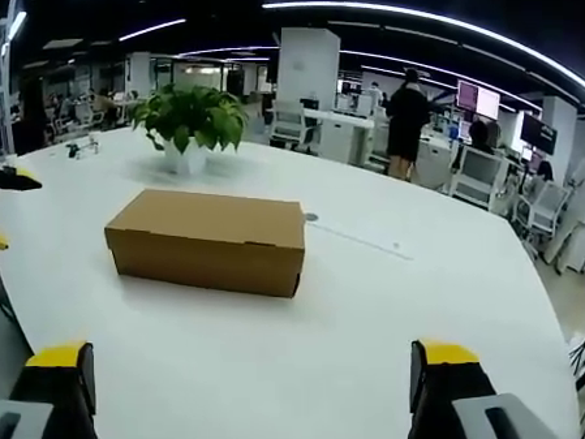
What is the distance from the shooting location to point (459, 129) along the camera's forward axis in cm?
281.7

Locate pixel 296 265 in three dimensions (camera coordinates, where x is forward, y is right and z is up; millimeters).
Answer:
(376, 6, -63)

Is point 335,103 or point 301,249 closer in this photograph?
point 301,249

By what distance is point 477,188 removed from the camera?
2.188 metres

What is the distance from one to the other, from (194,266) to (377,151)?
3089 mm

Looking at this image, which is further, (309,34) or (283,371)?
(309,34)

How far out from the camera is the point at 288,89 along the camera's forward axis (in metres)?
5.419

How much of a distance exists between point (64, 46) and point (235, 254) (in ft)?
23.632

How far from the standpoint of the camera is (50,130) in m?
3.516

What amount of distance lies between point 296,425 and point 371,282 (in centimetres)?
29.0

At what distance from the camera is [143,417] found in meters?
0.194

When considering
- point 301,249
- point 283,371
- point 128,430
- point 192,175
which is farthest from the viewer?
point 192,175

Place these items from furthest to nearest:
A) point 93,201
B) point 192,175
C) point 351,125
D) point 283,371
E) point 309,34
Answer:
point 309,34 > point 351,125 > point 192,175 > point 93,201 > point 283,371

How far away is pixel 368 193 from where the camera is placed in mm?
869

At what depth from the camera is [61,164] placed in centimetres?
86.1

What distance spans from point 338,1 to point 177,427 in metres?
4.657

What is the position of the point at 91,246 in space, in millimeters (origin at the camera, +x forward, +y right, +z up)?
(428, -386, -53)

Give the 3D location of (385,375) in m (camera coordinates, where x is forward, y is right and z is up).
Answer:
(0.291, 0.123, -0.193)

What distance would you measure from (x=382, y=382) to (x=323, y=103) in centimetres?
579.5

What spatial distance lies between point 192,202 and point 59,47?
711.0 centimetres

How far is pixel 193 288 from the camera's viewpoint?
389 mm

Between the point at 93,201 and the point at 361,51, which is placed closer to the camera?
the point at 93,201

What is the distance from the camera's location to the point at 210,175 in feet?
2.763
